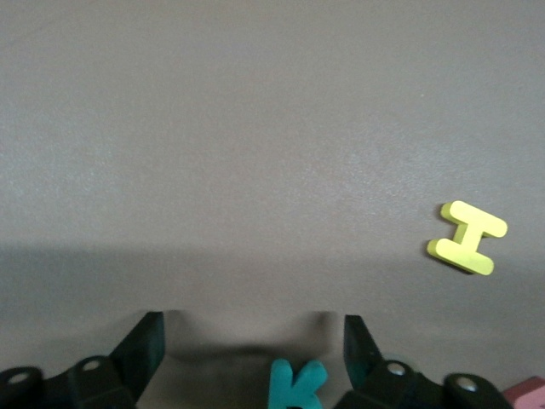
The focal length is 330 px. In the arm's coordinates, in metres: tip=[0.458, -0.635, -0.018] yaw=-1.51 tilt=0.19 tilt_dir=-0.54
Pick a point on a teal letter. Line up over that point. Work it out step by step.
Teal letter: at (288, 392)
Going straight down, the gripper lands at: (254, 332)
Error right in the image ≈ 0.015 m
Error up in the image ≈ -0.022 m
Image right, in the arm's axes = (cos(yaw), sin(yaw)) = (cos(-1.51), sin(-1.51)) = (0.061, -0.998)
Image up, in the arm's axes = (-sin(yaw), cos(yaw)) = (0.998, 0.061)
Move = error right × image right + error up × image up = 0.015 × (0.061, -0.998) + (-0.022) × (0.998, 0.061) = (-0.021, -0.016) m
New position = tip + move = (0.458, -0.635) + (-0.021, -0.016) = (0.437, -0.651) m
Length of the move = √((-0.021)² + (-0.016)²) = 0.026 m
Lined up already (within 0.02 m)? 0.026 ≥ 0.02, so no
